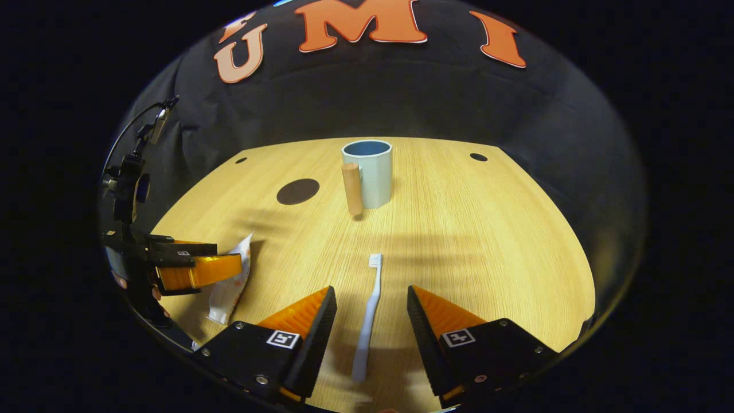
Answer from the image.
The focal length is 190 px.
At which pixel can you see the toothbrush, and how far away, in metres?
=> [367, 321], 0.153 meters
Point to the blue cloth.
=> The camera can't see the blue cloth from here.
Quick one: depth of the spot at [322, 120]?
=> 0.537 meters
Where in the image do you see the cup, and how far from the camera (in metres)?
=> [370, 175], 0.248 meters
